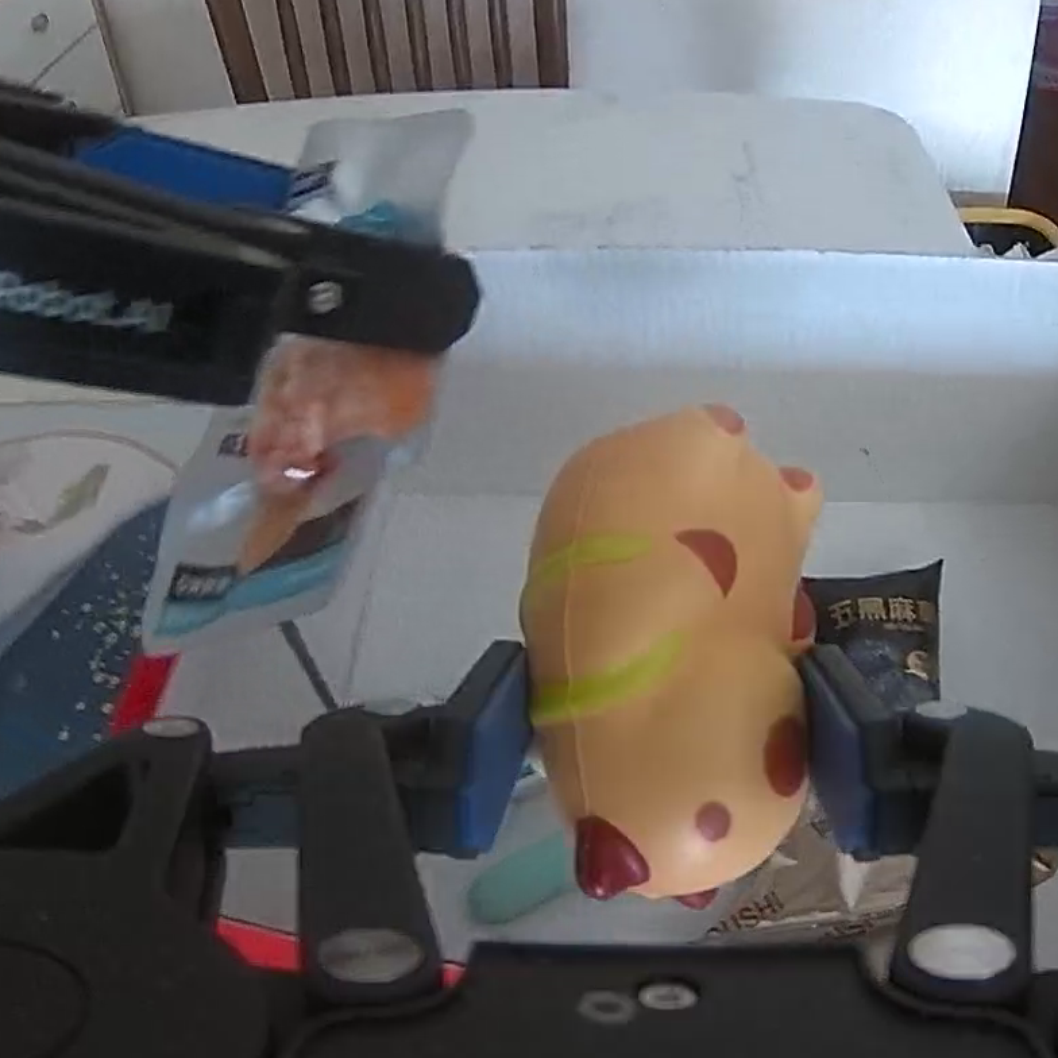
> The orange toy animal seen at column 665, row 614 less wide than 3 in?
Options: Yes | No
Yes
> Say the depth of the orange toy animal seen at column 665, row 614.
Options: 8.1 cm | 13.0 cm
13.0 cm
